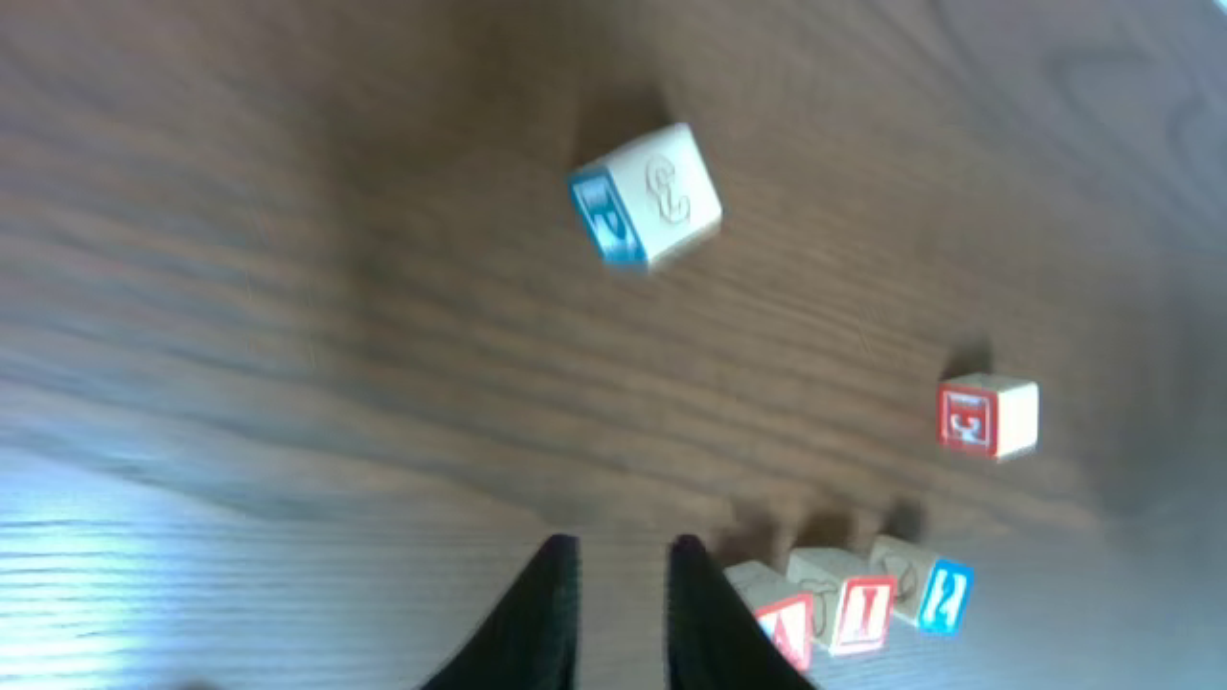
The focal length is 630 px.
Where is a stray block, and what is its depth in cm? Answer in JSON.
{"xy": [854, 593], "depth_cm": 23.1}
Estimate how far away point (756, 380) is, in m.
0.239
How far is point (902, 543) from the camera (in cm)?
27.8
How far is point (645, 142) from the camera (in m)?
0.174
